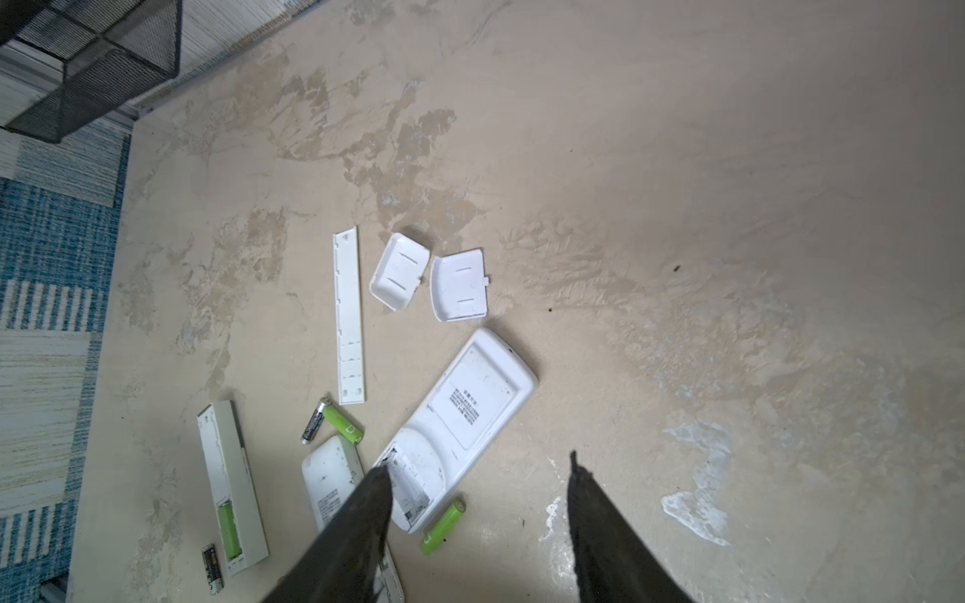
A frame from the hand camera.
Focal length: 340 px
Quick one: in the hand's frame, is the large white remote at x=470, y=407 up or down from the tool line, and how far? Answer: 8.0 cm down
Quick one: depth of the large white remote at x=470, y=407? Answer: 23.2 cm
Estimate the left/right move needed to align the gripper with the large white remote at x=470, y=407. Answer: 0.2 cm left
